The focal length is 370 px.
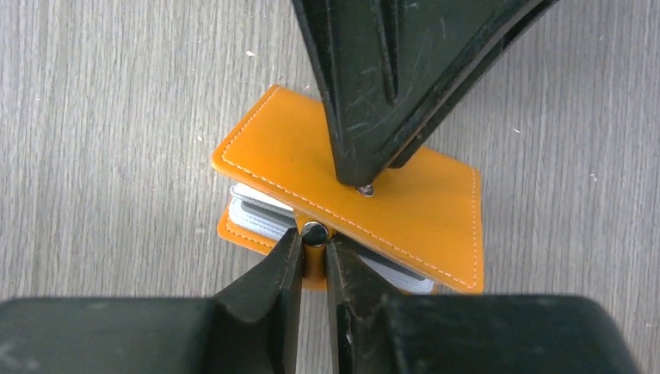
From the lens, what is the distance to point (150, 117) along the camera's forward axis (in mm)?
183

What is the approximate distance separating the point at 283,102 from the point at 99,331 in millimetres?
136

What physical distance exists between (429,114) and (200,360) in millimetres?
95

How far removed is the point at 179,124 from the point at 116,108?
0.032m

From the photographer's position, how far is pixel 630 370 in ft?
0.102

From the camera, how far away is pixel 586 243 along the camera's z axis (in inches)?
7.73

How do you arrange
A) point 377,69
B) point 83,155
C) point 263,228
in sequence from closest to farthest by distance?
point 377,69 → point 263,228 → point 83,155

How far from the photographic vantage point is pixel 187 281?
0.184 meters

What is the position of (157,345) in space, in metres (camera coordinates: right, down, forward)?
(-0.015, 0.014, 0.031)

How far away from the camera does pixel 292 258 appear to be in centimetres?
11.0

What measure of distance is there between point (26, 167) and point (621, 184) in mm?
305

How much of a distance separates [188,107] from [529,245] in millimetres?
188

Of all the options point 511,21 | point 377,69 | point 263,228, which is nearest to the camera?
point 511,21

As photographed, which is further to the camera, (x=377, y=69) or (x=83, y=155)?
(x=83, y=155)

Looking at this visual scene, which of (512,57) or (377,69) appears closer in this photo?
(377,69)

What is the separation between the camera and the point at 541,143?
195 mm

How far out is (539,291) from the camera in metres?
0.195

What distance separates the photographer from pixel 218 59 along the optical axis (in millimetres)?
186

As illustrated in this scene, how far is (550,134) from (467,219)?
8.6cm

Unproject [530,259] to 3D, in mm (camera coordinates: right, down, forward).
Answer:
(104, 38, 195)

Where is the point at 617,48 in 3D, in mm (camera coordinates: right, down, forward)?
(150, -72, 198)

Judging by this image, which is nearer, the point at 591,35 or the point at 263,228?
the point at 263,228

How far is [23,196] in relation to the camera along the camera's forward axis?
0.180 metres
